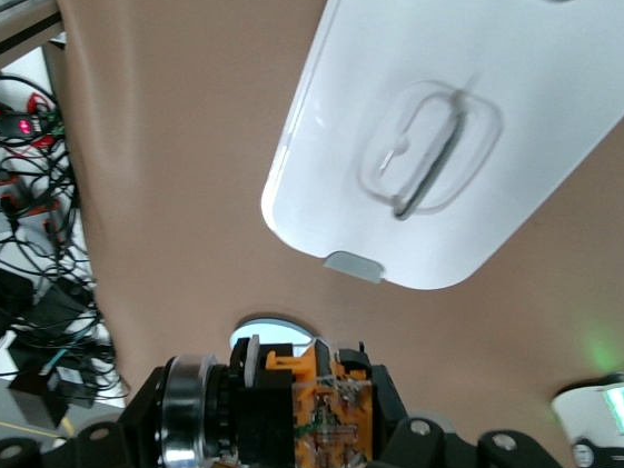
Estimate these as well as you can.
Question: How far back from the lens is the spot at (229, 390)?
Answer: The spot at (229, 390) sits about 5 inches away.

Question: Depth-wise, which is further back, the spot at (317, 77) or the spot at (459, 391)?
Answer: It would be the spot at (459, 391).

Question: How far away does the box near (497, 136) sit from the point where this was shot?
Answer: The box near (497, 136) sits about 14 inches away.

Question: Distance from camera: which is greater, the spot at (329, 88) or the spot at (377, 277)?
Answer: The spot at (377, 277).

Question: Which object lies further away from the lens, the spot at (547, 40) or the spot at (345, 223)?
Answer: The spot at (345, 223), I'd say.

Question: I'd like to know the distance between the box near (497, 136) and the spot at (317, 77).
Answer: About 6 inches.

